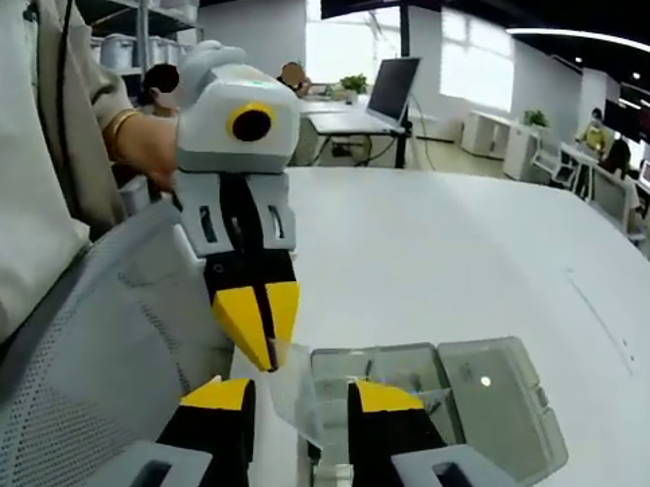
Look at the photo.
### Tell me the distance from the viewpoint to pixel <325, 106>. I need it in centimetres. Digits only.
230.0

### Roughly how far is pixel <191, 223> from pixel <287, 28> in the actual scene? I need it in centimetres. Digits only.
500.1

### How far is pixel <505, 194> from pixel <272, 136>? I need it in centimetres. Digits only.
80.0

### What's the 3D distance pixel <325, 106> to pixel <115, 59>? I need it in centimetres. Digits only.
174.6

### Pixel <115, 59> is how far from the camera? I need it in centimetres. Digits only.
115.4

